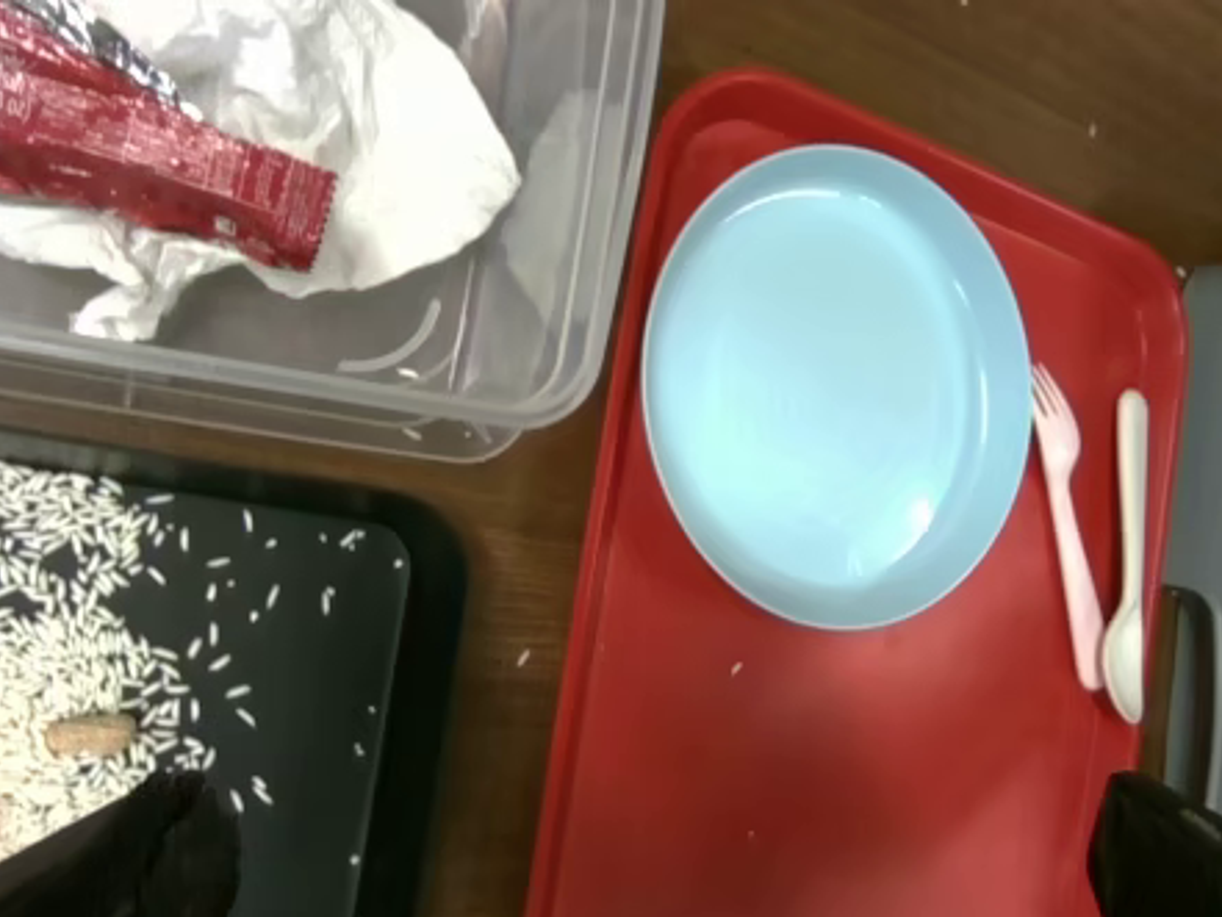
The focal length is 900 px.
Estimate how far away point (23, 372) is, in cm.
24.7
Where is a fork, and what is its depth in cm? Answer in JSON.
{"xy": [1054, 416], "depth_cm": 40.8}
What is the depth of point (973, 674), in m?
0.400
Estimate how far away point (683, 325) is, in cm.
33.2
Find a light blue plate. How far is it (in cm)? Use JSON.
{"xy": [838, 369], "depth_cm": 36.5}
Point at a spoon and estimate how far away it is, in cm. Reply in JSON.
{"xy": [1120, 649], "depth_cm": 42.0}
